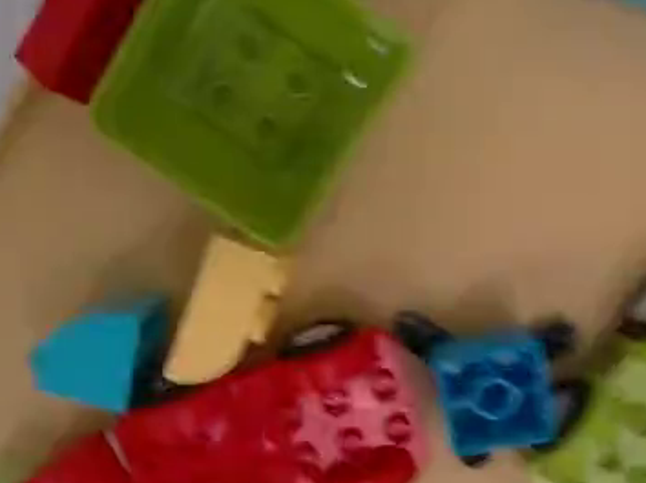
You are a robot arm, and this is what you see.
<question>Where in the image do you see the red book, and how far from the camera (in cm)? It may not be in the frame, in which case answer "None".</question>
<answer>None</answer>
<question>How far from the spot at x=371, y=117 is the pale yellow block near x=218, y=312 in cm? Digits only. It may not be in the frame, in which case answer "None".</question>
<answer>7.4</answer>
